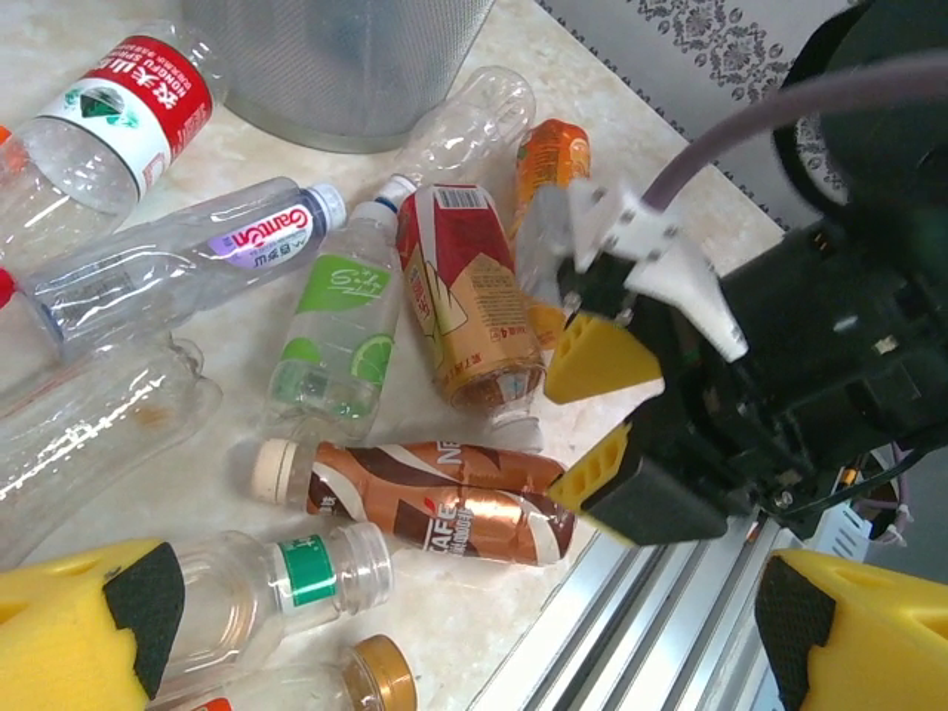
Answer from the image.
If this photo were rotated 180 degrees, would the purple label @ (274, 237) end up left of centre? no
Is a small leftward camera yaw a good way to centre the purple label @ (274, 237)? yes
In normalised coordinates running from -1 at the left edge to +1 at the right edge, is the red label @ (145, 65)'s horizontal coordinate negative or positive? negative
